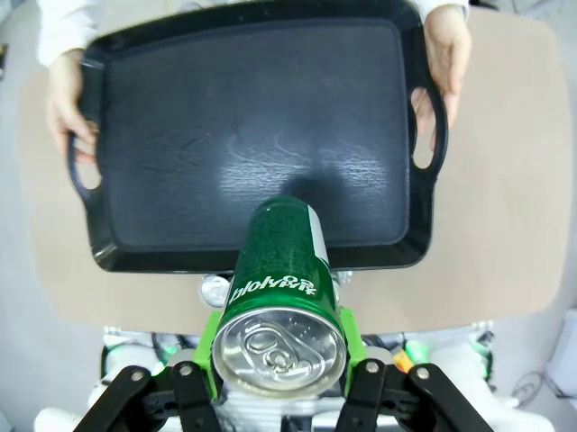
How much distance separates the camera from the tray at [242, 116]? 34.3 cm
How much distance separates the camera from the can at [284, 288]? 11.0 cm
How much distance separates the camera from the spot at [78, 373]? 183.9 cm
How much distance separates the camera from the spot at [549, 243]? 50.2 cm
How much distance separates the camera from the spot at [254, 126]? 34.4 cm
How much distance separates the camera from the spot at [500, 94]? 45.5 cm
